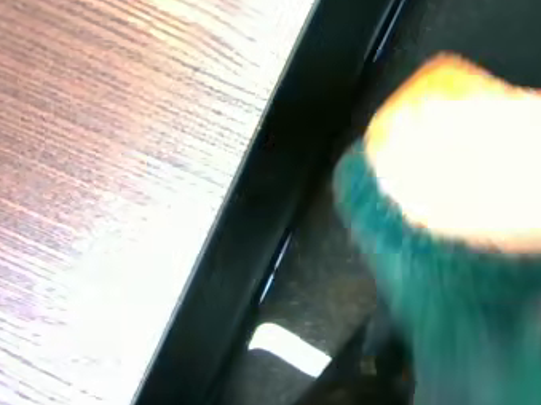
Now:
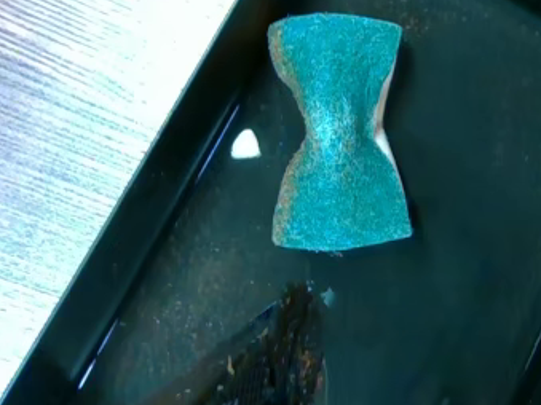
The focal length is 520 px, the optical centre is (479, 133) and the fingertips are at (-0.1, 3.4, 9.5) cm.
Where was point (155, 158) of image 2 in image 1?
[258, 156]
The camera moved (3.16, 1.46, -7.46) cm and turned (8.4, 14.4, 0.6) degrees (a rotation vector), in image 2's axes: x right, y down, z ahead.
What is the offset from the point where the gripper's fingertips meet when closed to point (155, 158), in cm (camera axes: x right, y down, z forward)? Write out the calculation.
Same point in image 1: (258, 156)
Lens distortion: small
With the camera's turn undone = (258, 156) rotated by (-8.4, -14.4, -0.6) degrees = (75, 247)
Disparity in y = 247 - 158 = 89 px
Pixels from centre = 247 - 133 = 114 px
Depth = (focal length * move down - pixels from centre * move ahead) / disparity = (520 * 1.46 - 114 * (-7.46)) / 89 = (759.2 - (-850.44)) / 89 = 1609.64 / 89 = 18.1 cm
Right of the camera = (x - centre x) * depth / focal length = (155 - 479) * 18.1 / 520 = -11.3 cm
Down from the camera = (y - centre y) * depth / focal length = (158 - 133) * 18.1 / 520 = 0.9 cm
Offset = (right, down, depth) - fingertips = (-11.3, 0.9, 18.1) - (-0.1, 3.4, 9.5) = (-11.2, -2.5, 8.6) cm
Would closing now pinch that exact spot? no
